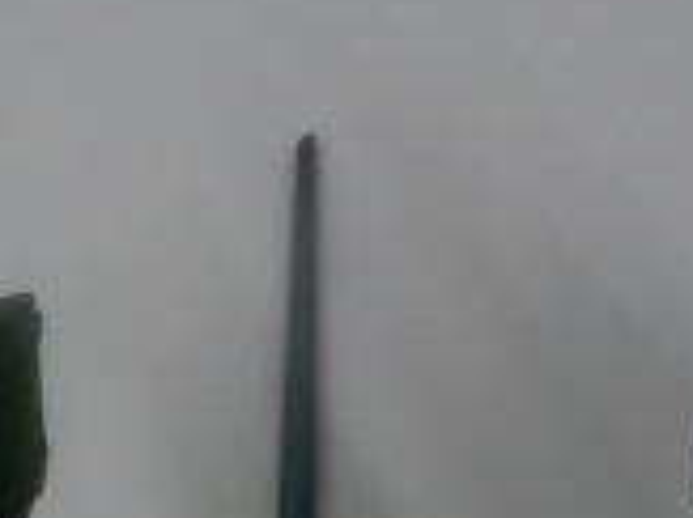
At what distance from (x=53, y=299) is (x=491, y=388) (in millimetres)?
103

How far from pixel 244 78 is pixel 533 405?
0.12 metres

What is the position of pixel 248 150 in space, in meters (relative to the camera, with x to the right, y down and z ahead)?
(-0.025, -0.028, 0.238)

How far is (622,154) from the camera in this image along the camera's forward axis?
23.8 centimetres

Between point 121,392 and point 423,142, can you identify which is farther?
point 423,142

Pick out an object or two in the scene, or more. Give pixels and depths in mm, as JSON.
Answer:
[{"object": "brush", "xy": [299, 503], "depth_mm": 188}]

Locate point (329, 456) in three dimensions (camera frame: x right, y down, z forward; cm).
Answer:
(-0.4, 4.3, 19.7)

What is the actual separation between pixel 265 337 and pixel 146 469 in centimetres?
4.0

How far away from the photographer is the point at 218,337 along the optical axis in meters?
0.21

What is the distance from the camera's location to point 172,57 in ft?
0.83

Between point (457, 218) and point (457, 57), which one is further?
point (457, 57)

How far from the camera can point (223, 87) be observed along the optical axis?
249 mm

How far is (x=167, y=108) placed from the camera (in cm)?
24.5

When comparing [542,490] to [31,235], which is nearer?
[542,490]

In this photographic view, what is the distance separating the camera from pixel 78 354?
0.682ft

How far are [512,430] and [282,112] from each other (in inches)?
4.01

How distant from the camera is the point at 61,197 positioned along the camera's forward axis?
230 millimetres

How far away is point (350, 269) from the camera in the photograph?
221mm
